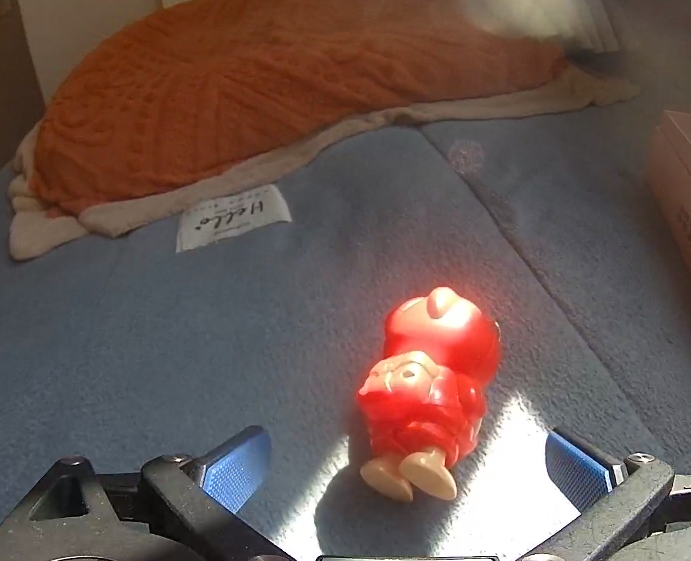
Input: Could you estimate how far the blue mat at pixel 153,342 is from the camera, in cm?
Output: ~25.6 centimeters
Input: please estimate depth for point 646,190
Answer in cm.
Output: ~30.2 centimeters
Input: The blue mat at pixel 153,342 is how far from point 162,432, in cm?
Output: ~6.6 centimeters
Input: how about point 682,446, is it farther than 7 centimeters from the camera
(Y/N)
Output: Y
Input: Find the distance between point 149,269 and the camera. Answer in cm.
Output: ~31.4 centimeters
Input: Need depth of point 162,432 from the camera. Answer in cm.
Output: ~20.7 centimeters
